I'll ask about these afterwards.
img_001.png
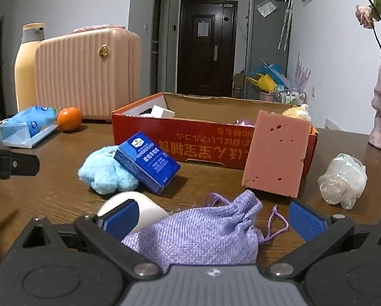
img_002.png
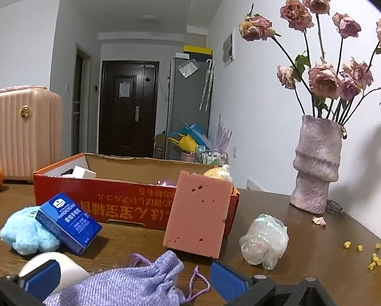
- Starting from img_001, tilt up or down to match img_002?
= up
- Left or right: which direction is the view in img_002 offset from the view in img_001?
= right
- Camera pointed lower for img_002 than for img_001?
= no
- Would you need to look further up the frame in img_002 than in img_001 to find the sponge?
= no
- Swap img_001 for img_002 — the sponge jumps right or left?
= left
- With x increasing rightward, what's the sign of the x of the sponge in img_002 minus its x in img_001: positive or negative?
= negative
